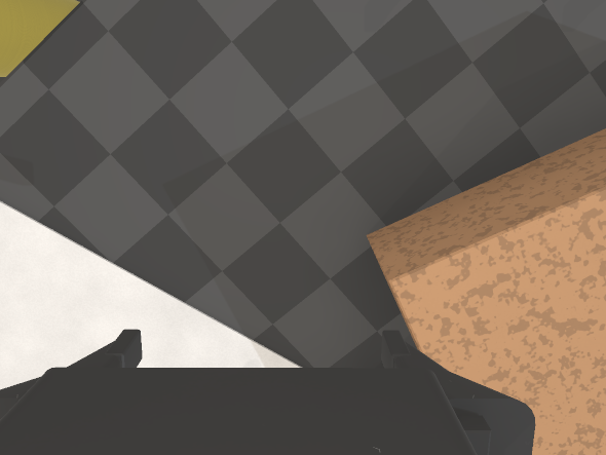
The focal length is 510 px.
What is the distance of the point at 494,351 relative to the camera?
19.6 centimetres

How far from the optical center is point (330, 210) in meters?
0.242

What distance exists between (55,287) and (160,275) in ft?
0.166

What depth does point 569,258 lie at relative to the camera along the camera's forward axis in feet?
0.612

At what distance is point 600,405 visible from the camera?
0.203 meters

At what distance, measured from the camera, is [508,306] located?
19.1 centimetres

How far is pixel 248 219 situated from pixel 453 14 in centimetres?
12.7

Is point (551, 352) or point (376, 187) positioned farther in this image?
point (376, 187)

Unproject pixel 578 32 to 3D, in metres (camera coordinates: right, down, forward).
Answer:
(0.119, -0.085, 0.223)

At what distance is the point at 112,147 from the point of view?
23.2 cm

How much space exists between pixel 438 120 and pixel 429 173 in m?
0.024

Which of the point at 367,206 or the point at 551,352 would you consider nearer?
the point at 551,352

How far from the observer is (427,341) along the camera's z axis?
0.638ft

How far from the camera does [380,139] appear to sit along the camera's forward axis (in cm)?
23.4

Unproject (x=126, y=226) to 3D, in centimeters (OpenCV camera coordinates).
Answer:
(-8.3, -0.1, 24.2)

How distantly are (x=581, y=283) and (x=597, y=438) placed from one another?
0.068 m

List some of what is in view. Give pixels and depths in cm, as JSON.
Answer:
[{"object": "box", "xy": [532, 295], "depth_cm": 19.0}]
